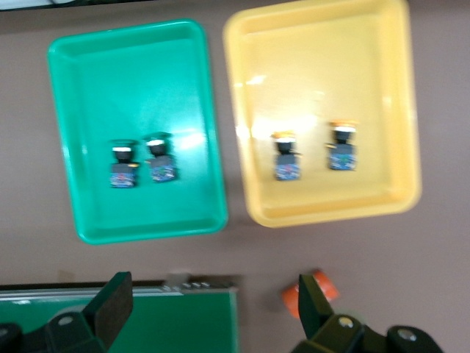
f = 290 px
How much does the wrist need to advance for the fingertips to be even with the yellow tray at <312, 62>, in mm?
310 mm

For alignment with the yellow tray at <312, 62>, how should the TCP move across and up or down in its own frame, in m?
right: 0.13 m and up: 0.21 m

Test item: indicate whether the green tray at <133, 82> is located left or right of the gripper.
left

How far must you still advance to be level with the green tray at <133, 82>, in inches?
13 in

